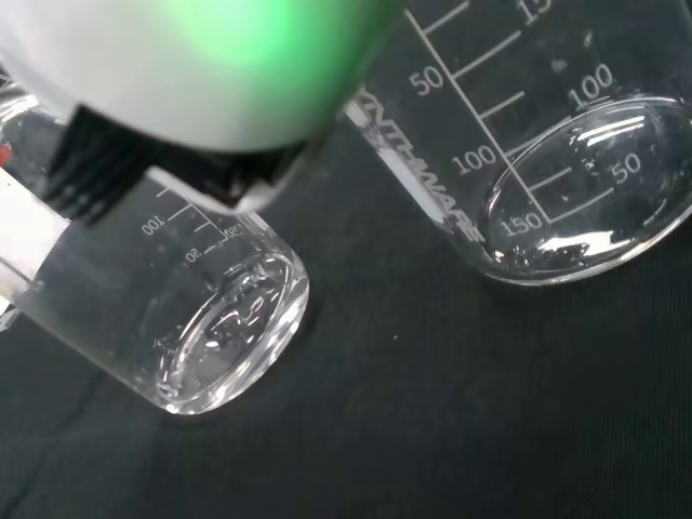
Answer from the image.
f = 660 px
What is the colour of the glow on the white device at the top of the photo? Bright green
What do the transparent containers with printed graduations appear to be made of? They appear to be made of clear glass.
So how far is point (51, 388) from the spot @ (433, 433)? 22.6 centimetres.
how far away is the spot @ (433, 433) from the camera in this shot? 13.5 centimetres.
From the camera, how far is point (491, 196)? 13.7 centimetres.
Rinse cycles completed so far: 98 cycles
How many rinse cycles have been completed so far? A total of 98 rinse cycles have been completed so far.
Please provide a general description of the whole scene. Two transparent beakers with white printed graduations are seen against a dark surface. A white, rounded device with a coloured glow and a black ridged part covers much of the upper left, partly hiding one beaker.
